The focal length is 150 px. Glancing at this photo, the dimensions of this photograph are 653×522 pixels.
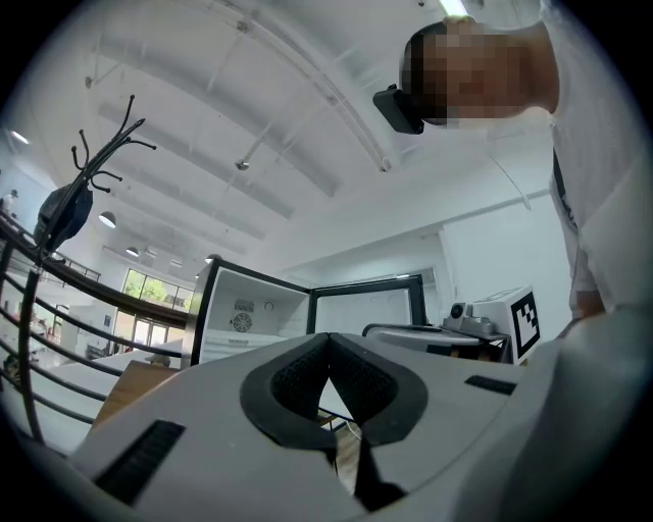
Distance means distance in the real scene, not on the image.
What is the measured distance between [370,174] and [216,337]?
3.783 m

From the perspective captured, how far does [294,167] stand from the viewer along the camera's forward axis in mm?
3088

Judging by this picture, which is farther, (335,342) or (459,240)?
(459,240)

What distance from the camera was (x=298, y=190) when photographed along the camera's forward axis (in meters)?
3.660

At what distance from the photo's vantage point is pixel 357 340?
9.4cm

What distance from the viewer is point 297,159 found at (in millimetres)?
2920

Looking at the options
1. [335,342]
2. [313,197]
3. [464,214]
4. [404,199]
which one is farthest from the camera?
[313,197]

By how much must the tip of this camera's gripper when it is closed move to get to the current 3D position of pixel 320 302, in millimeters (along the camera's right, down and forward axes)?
(-44, 161, 641)

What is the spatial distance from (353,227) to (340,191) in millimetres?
1165

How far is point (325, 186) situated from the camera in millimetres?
3516

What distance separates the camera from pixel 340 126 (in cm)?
230.4

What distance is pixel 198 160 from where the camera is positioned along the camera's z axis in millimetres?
2576

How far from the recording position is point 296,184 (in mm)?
3497

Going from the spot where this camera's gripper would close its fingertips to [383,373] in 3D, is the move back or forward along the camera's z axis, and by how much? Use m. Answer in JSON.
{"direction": "back", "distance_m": 0.050}

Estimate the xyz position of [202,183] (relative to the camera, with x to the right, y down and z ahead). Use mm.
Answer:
(-3198, -1954, 3048)

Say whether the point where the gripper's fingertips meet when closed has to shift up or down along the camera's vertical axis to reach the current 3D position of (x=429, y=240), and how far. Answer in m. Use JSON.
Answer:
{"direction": "up", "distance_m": 0.438}

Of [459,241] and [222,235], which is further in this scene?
[222,235]

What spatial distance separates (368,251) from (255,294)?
271.1cm

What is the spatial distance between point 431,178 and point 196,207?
229.70 inches

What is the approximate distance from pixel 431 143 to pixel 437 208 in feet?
4.854

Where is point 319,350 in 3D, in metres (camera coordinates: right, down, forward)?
(-0.005, 0.059, 0.092)

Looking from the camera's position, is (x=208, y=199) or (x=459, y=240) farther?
(x=208, y=199)

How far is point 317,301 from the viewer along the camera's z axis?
2.455 ft

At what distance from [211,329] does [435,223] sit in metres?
2.885

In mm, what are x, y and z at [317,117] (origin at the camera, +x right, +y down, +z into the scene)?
(-184, -2527, 2167)

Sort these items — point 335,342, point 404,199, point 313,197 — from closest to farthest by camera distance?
1. point 335,342
2. point 404,199
3. point 313,197

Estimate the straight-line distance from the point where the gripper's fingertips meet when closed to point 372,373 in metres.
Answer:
0.047
